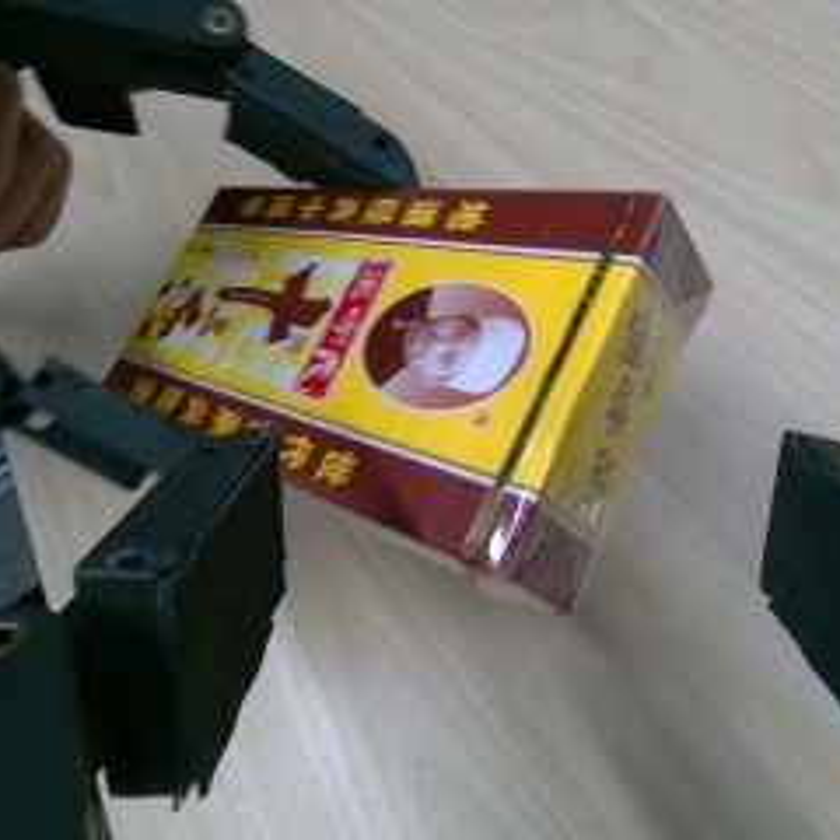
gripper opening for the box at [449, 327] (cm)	5.7
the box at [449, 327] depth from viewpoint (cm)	11.8
